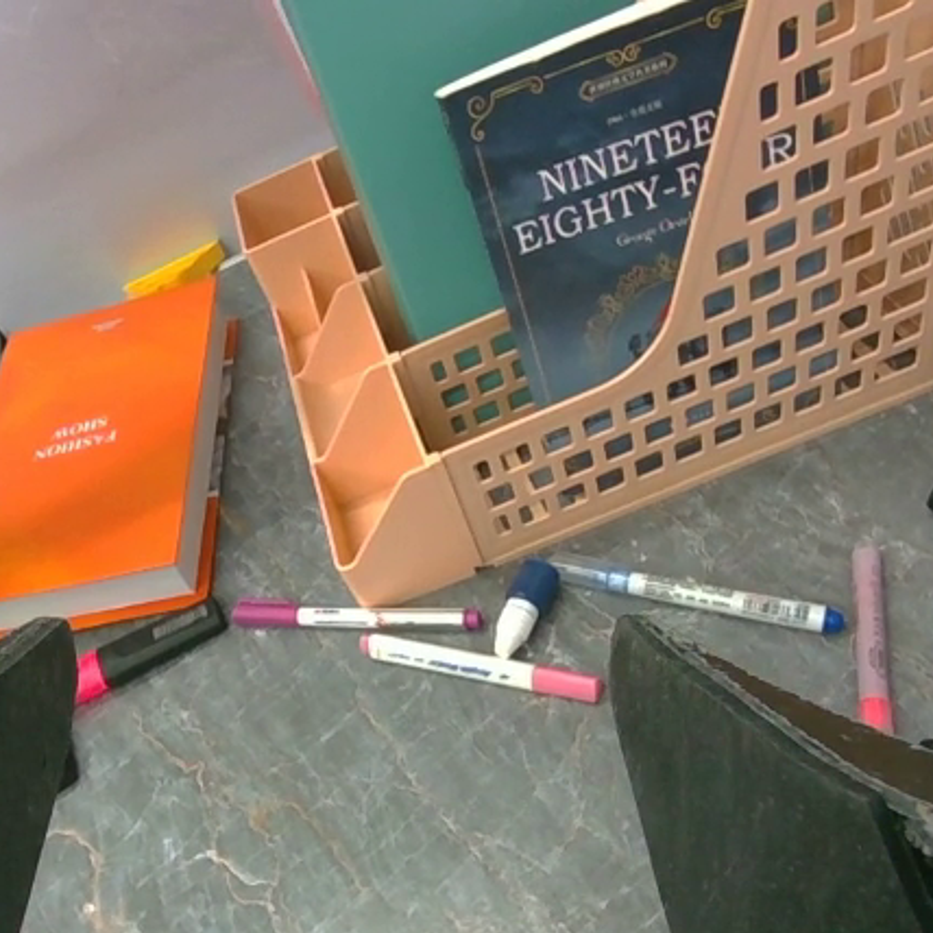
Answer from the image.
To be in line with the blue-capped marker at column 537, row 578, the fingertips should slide 93mm to the right.
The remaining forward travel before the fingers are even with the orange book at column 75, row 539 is 261mm.
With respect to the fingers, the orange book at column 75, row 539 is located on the left.
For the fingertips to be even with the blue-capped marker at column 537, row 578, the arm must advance 191mm.
